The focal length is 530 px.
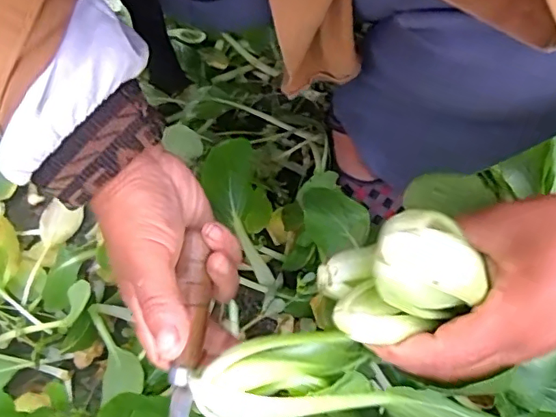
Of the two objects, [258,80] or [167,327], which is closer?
[167,327]

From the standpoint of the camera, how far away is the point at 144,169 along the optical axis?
0.304 meters

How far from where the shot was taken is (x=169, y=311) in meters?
0.265

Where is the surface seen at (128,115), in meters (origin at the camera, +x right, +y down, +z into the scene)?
(-0.084, -0.051, 0.302)

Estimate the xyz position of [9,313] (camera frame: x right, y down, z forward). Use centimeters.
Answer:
(-27.9, 11.0, 54.0)

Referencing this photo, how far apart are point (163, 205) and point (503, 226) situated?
0.182 meters

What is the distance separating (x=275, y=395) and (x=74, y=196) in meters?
0.157

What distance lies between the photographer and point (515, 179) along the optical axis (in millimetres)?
585

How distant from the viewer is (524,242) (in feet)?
0.866

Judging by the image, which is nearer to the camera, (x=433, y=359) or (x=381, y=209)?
(x=433, y=359)

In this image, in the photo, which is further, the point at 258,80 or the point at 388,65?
the point at 258,80

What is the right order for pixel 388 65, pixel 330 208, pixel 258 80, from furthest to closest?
pixel 258 80 → pixel 330 208 → pixel 388 65

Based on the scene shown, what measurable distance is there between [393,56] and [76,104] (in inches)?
9.47

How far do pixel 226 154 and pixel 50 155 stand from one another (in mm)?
200

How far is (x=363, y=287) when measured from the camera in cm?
25.0

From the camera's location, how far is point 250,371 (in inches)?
10.94

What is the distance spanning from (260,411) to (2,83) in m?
0.216

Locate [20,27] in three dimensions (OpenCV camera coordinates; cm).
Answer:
(-12.8, -8.9, 27.1)

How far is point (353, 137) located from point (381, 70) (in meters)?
0.123

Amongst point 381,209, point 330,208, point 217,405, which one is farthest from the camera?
point 381,209

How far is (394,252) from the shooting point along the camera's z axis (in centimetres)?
22.2

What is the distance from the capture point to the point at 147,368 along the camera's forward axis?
516mm

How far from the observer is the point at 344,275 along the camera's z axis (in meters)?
0.269
